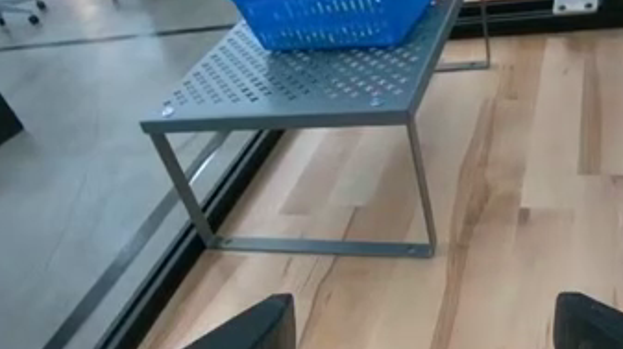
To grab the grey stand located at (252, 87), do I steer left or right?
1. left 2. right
1

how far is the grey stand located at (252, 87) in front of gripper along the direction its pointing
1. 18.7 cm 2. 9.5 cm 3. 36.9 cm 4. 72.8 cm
3

